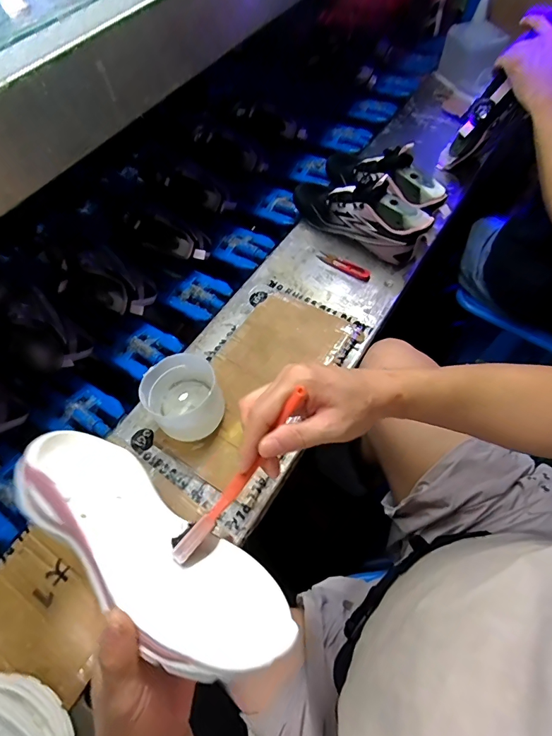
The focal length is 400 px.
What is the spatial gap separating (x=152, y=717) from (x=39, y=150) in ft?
1.45

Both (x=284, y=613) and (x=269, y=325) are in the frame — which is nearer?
(x=284, y=613)

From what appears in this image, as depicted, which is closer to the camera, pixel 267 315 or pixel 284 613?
pixel 284 613

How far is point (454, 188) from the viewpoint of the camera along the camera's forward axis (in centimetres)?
77.8

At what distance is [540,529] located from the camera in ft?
1.52

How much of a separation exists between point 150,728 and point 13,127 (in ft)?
1.48

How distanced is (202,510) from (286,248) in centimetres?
46.1

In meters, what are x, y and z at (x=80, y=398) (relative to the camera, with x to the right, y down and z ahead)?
(-0.306, 0.048, 0.620)

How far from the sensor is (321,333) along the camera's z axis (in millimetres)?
608

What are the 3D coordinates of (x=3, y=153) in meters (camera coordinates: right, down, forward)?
(-0.220, -0.173, 0.321)

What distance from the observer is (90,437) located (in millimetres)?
373

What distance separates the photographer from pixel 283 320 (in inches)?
24.40

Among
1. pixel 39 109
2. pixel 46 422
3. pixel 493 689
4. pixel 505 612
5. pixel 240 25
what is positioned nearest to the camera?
pixel 493 689

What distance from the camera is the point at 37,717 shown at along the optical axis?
37.6cm

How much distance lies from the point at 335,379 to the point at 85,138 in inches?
12.46

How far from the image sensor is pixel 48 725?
14.78 inches

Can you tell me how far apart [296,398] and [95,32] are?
0.35 m

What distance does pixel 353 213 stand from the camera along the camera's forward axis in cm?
65.6

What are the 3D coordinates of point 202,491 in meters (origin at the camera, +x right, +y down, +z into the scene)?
(-0.095, 0.158, 0.510)

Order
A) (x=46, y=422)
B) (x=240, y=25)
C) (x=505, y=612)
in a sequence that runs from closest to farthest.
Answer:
(x=505, y=612) < (x=240, y=25) < (x=46, y=422)

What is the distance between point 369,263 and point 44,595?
2.155ft

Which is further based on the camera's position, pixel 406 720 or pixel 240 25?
pixel 240 25

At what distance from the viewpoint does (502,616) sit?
29.5cm
